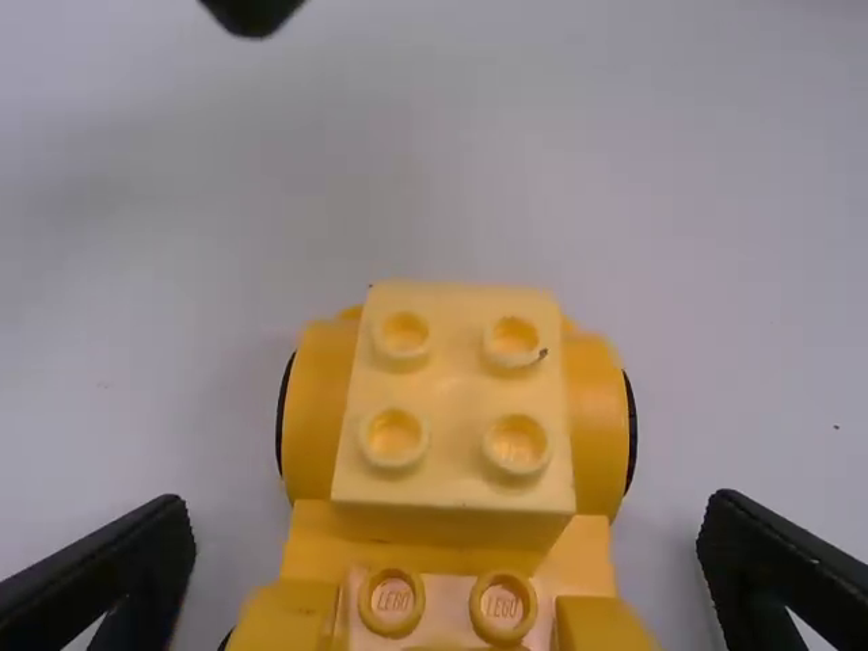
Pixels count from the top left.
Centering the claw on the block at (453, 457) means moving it 1 mm right and 25 mm up.
